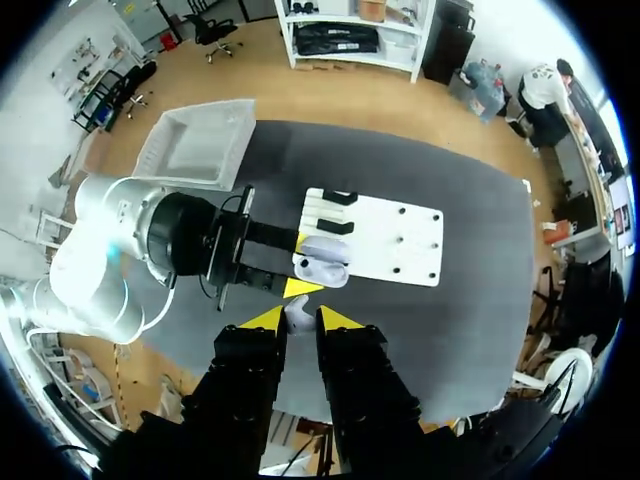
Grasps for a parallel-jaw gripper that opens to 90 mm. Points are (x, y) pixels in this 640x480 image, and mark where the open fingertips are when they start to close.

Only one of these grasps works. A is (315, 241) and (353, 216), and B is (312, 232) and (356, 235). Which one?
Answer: B

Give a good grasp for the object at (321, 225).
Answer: [[333, 240], [336, 219]]

